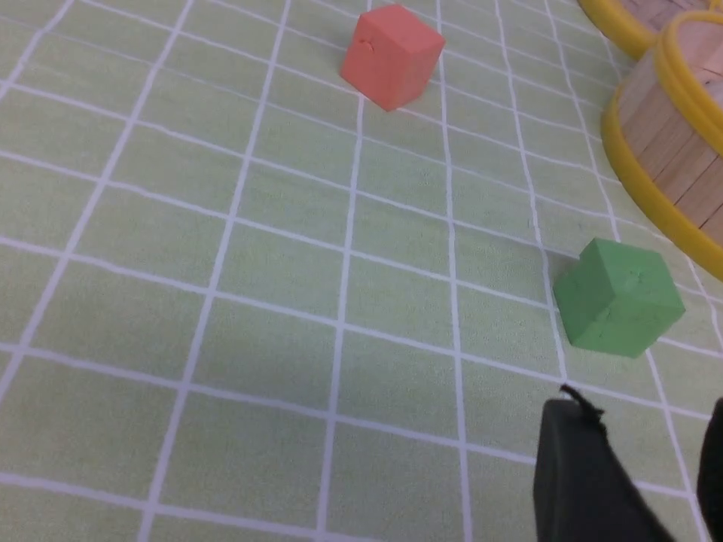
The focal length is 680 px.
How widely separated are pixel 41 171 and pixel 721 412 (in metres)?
0.232

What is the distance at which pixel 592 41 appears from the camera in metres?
0.522

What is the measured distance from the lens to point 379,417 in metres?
0.230

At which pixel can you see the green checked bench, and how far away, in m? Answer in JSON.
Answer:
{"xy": [200, 248], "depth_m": 0.253}

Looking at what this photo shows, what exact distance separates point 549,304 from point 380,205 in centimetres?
8.8

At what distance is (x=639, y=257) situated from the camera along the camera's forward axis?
289 millimetres

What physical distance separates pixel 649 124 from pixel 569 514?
0.353 meters

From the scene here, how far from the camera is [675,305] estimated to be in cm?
27.3

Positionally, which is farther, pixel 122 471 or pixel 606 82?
pixel 606 82

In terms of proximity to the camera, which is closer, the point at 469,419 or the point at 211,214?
the point at 469,419

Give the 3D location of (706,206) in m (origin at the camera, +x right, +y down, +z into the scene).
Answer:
(0.182, -0.034, 0.355)

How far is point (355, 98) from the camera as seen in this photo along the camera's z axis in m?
0.355

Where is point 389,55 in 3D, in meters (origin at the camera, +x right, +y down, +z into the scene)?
(0.014, -0.107, 0.340)

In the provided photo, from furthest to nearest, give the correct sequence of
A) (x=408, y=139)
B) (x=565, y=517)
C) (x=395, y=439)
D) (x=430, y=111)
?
1. (x=430, y=111)
2. (x=408, y=139)
3. (x=395, y=439)
4. (x=565, y=517)

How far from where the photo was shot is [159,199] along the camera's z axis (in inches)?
10.32

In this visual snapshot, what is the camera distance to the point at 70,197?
248 millimetres

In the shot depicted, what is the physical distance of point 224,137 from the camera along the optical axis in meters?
0.299

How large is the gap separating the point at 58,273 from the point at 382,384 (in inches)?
4.48
